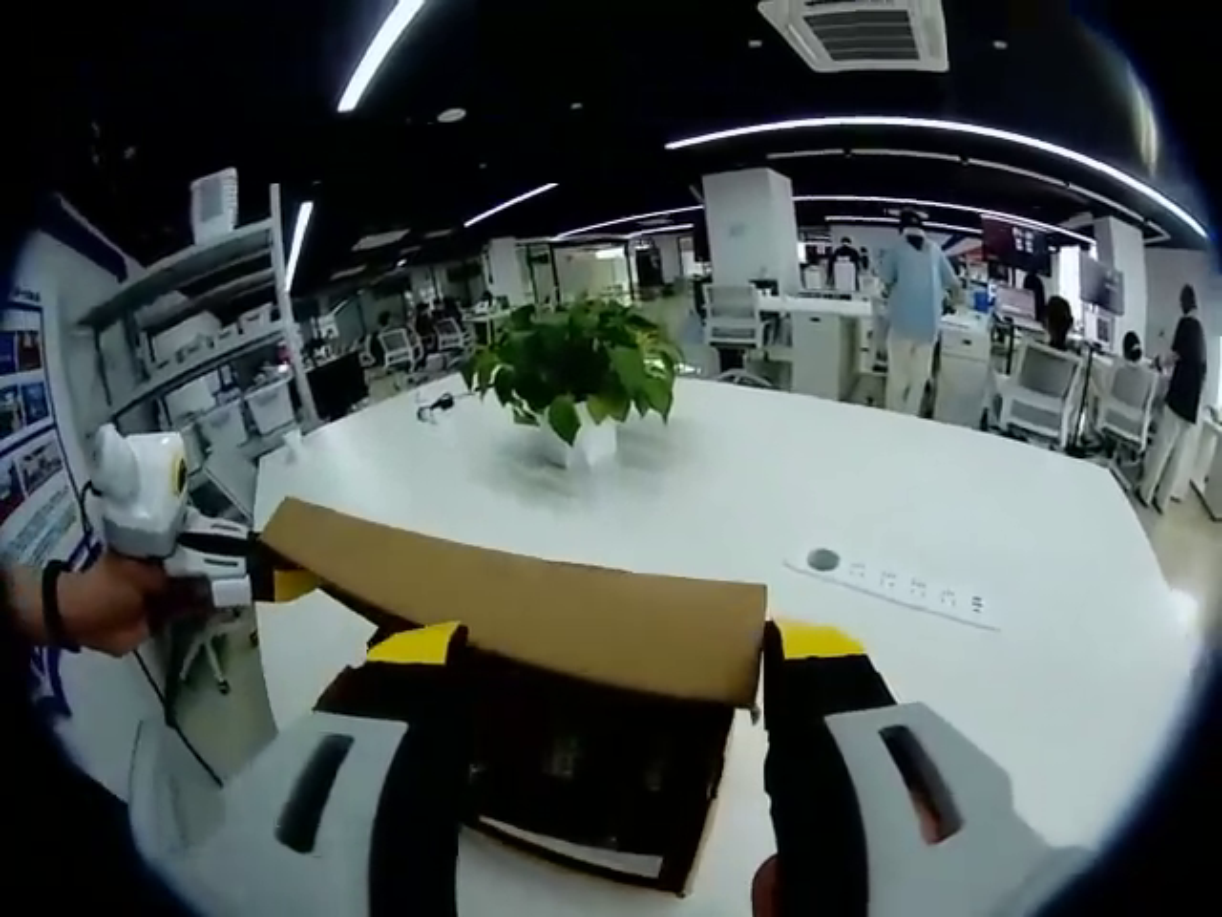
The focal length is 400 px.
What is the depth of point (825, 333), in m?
2.592
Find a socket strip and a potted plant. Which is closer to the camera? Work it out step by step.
Socket strip: at (884, 581), depth ≈ 36.7 cm
Potted plant: at (569, 367), depth ≈ 60.0 cm
Depths: 36.7 < 60.0
Closer to the camera: socket strip
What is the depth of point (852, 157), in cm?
328.1
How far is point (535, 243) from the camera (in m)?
5.953
